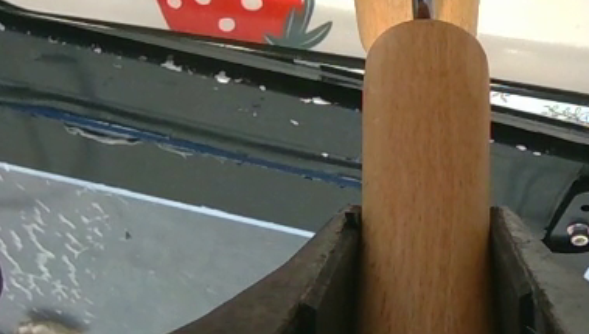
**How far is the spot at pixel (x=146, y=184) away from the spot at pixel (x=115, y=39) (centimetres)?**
11.0 cm

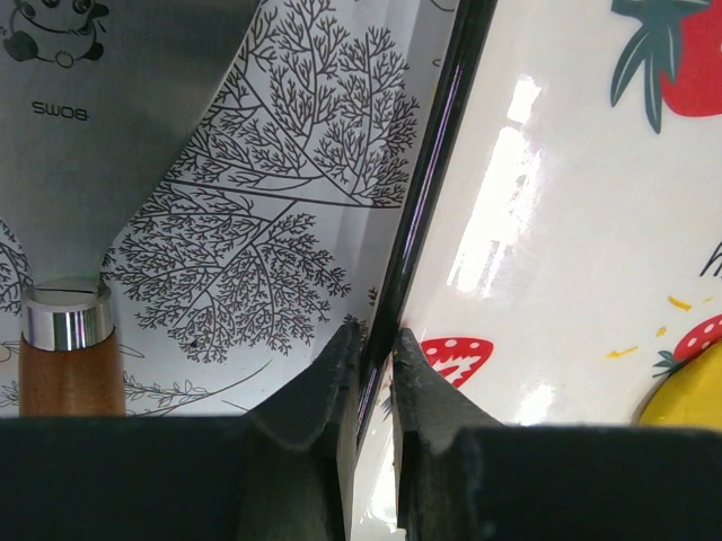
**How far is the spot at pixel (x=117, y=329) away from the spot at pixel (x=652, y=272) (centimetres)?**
17.7 cm

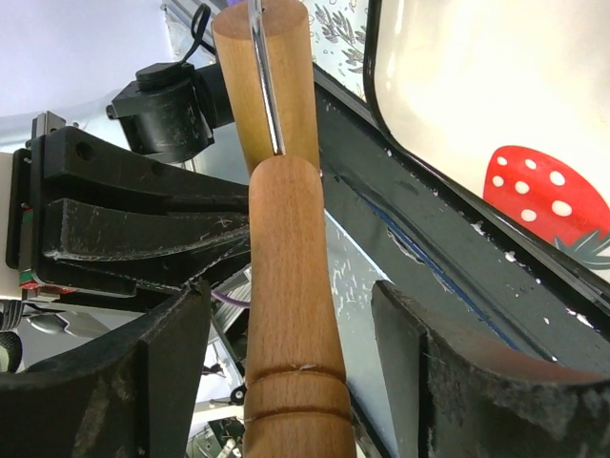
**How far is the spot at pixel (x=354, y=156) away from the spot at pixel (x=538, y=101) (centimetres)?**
17.2 cm

